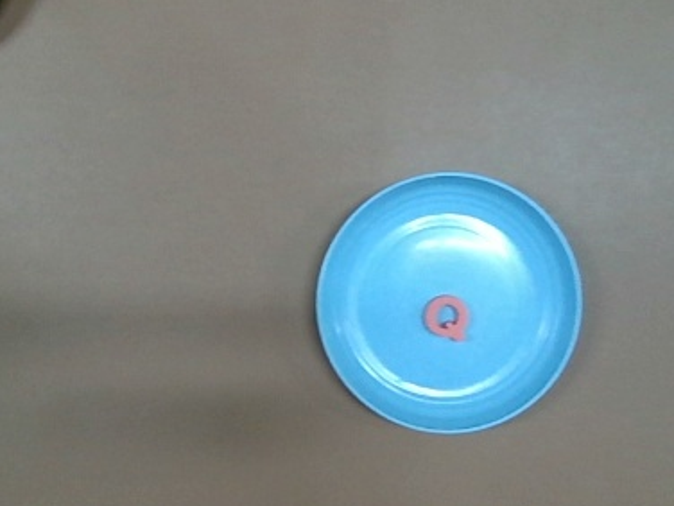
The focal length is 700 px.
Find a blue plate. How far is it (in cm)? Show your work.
Pixel: (366, 365)
Opposite edges: (316, 303), (581, 303)
Span in the image = 581 − 316 = 265 px
Real span ≈ 19.9 cm
Depth = focal length × real span / span in the image = 700 × 19.9 / 265 = 52.6 cm
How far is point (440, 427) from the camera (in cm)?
53.0
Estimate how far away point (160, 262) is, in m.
0.562
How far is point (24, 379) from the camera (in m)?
0.579
